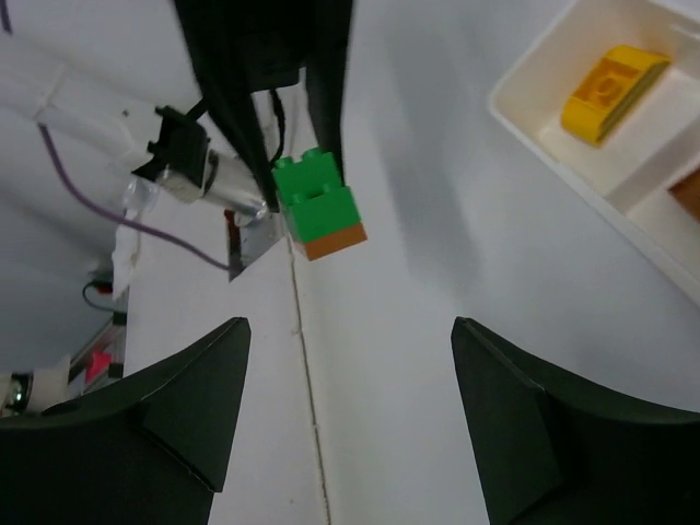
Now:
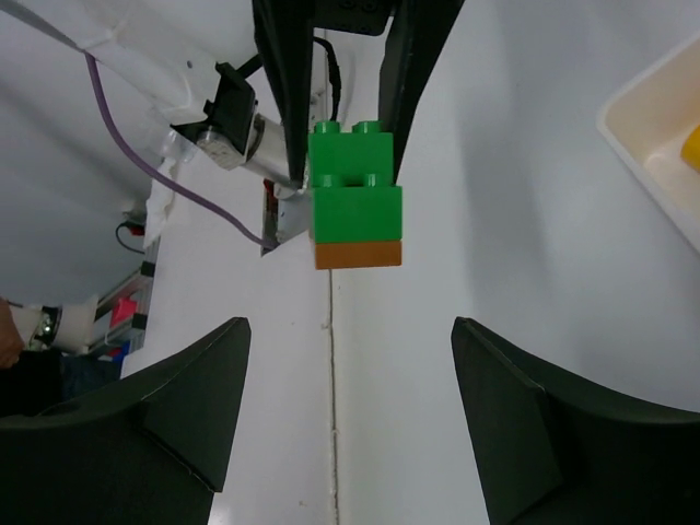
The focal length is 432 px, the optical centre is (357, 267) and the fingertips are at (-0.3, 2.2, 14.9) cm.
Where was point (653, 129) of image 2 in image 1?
[536, 108]
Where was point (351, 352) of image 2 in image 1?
[322, 350]
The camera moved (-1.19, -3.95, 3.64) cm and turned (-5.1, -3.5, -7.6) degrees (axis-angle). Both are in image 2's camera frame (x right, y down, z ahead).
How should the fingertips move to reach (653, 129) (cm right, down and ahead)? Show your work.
Same point in image 1: (536, 108)
Lens distortion: small
With the camera's turn undone = (536, 108) rotated by (5.1, 3.5, 7.6) degrees = (599, 86)
Parallax in x = 599 - 653 = -54 px
Pixels from centre = 599 - 357 = 242 px
Depth = (focal length · move right - pixels from centre · move ahead) / parallax = (432 · (-1.19) - 242 · 3.64) / (-54) = (-514.08 - 880.88) / (-54) = -1394.96 / (-54) = 25.8 cm
Right of the camera ≈ 17.9 cm
Down from the camera ≈ -8.4 cm
Offset = (right, down, depth) - fingertips = (17.9, -8.4, 25.8) - (-0.3, 2.2, 14.9) = (18.2, -10.6, 10.9) cm
If I closed now, would that point be between the fingertips? no
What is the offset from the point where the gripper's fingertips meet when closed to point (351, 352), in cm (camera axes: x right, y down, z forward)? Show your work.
Same point in image 1: (322, 350)
Lens distortion: small
With the camera's turn undone = (322, 350) rotated by (5.1, 3.5, 7.6) degrees = (341, 307)
Parallax in y = 307 - 352 = -45 px
Pixels from centre = 307 - 267 = 40 px
Depth = (focal length · move down - pixels from centre · move ahead) / parallax = (432 · (-3.95) - 40 · 3.64) / (-45) = (-1706.4 - 145.6) / (-45) = -1852 / (-45) = 41.2 cm
Right of the camera = (x - centre x) · depth / focal length = (351 - 357) · 41.2 / 432 = -0.6 cm
Down from the camera = (y - centre y) · depth / focal length = (352 - 267) · 41.2 / 432 = 8.1 cm
Offset = (right, down, depth) - fingertips = (-0.6, 8.1, 41.2) - (-0.3, 2.2, 14.9) = (-0.3, 5.9, 26.3) cm
If I closed now, would that point be between the fingertips? no
